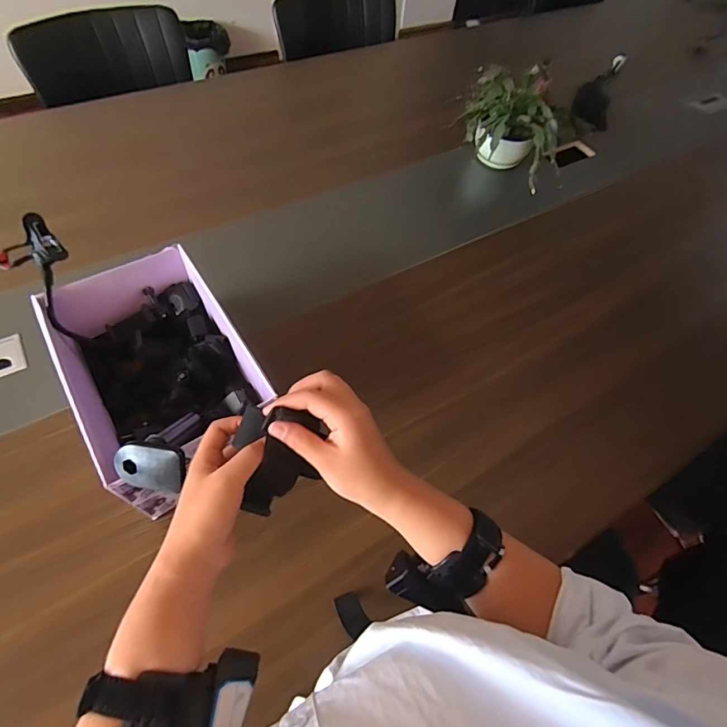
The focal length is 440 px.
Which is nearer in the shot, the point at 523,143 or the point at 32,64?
the point at 523,143

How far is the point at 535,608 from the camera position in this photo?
33.8 centimetres

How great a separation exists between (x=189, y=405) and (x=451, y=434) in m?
0.416

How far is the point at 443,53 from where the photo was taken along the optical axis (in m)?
1.830

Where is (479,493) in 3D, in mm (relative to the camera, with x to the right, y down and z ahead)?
(186, 208, 695)

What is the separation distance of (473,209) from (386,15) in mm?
835

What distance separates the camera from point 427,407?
30.40 inches

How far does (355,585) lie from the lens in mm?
583

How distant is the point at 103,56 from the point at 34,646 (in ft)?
4.585

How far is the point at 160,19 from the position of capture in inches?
47.73

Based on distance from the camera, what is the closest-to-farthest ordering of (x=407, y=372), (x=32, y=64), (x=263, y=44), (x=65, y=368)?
(x=65, y=368)
(x=407, y=372)
(x=32, y=64)
(x=263, y=44)

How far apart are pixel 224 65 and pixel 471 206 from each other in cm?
173.0

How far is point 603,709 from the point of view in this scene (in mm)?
187

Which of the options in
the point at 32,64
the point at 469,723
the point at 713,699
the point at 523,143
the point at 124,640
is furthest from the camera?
the point at 32,64

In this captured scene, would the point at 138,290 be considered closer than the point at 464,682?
No

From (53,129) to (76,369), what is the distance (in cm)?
107.3

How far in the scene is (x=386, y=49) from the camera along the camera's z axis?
1835 mm

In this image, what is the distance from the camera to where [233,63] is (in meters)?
2.161

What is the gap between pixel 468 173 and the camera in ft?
3.670

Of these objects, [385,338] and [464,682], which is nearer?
[464,682]

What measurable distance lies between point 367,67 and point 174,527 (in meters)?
2.112

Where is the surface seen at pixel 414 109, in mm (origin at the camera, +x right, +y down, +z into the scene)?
(232, -1168, 1998)

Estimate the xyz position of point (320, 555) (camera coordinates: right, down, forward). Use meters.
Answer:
(-0.060, 0.265, 0.600)
